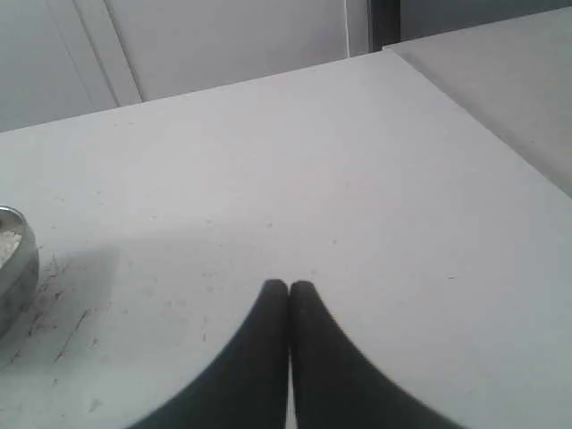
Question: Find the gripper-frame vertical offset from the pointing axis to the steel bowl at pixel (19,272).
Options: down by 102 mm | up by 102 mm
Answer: down by 102 mm

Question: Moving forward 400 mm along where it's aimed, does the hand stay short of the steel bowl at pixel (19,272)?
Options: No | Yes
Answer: No

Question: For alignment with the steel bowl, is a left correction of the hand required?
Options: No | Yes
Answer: Yes

